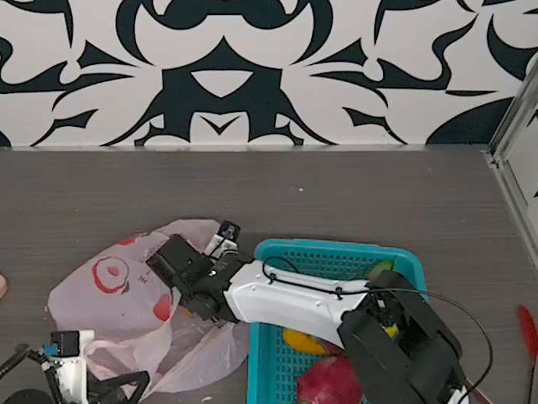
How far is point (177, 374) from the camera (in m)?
0.834
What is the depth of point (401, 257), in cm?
95.2
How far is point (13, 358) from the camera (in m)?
0.590
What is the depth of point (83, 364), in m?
0.721
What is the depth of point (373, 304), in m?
0.609
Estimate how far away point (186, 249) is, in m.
0.795
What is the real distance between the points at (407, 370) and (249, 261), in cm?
23.1
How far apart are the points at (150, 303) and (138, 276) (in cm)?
4.7
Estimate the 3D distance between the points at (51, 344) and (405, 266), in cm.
56.1
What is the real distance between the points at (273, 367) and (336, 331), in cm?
39.1
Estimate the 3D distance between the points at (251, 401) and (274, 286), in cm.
20.9
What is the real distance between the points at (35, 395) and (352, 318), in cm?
34.5
